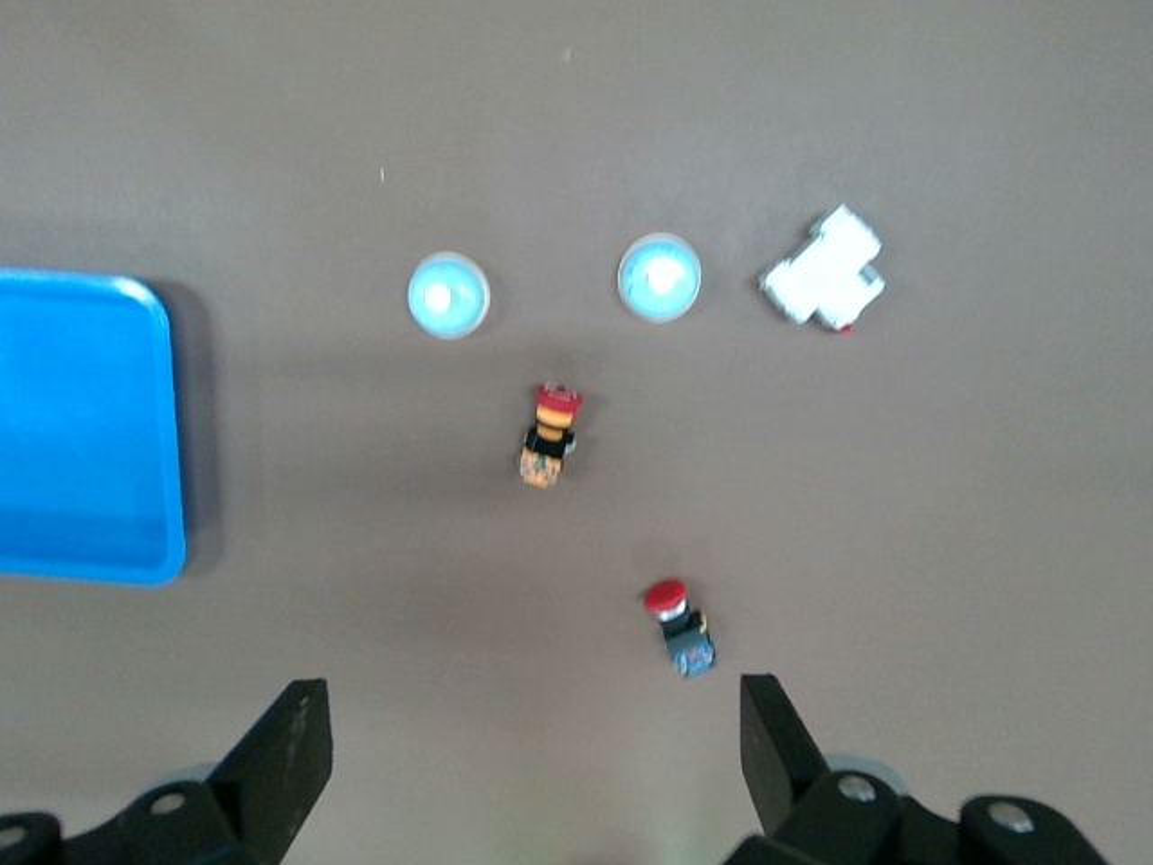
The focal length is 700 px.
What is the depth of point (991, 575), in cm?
58.2
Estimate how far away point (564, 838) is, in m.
0.671
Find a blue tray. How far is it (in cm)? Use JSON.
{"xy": [90, 458], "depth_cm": 61.0}
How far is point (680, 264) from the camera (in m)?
0.506
